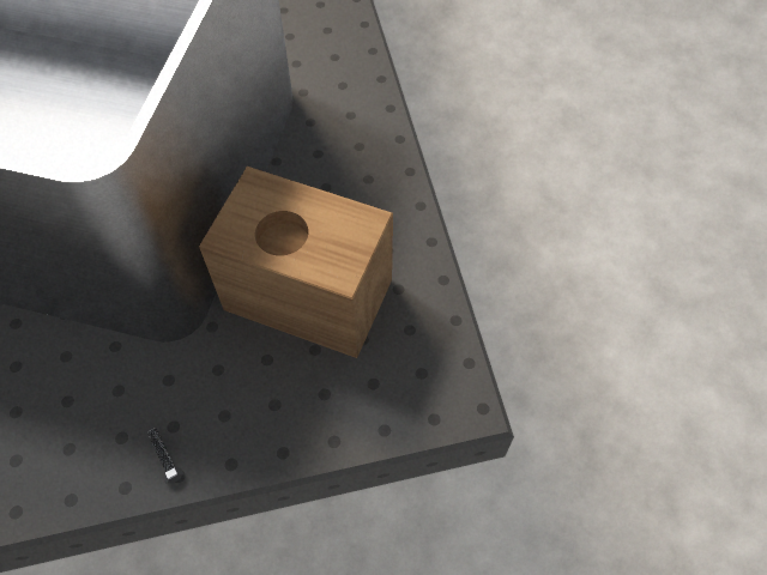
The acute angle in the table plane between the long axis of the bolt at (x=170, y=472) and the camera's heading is 30 deg.
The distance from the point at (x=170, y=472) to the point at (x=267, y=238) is 9.4 centimeters.
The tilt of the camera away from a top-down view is 29 deg.
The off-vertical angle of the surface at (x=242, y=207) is 90 deg.
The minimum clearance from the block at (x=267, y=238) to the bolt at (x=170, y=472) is 5.6 centimeters.
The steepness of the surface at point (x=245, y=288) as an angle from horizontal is 90 deg.
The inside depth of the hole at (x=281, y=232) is 0.8 centimeters.
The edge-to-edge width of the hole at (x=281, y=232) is 2.0 centimeters.
